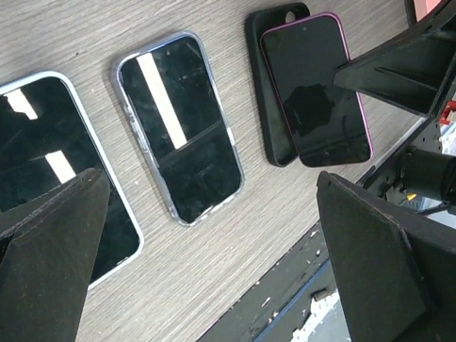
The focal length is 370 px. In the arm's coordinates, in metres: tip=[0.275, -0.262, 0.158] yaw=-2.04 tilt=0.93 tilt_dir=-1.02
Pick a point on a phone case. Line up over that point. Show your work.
Phone case: pixel (281, 153)
Spot straight below the gripper: (102, 138)
Offset right in the image ~ 0.180 m
Offset up in the image ~ -0.030 m
Image right, in the arm's axes = (cos(yaw), sin(yaw)) = (cos(-2.04), sin(-2.04)) = (-0.452, -0.892)
Image up, in the arm's axes = (-sin(yaw), cos(yaw)) = (0.892, -0.452)
Move = offset right * image right + offset up * image up = 0.180 * (-0.452, -0.892) + (-0.030) * (0.892, -0.452) = (-0.108, -0.147) m
Target = tip + move = (0.275, -0.262) + (-0.108, -0.147) = (0.167, -0.409) m
Distance to move = sqrt((-0.108)**2 + (-0.147)**2) = 0.182 m
Lined up before the move (within 0.02 m)? 0.182 >= 0.02, so no
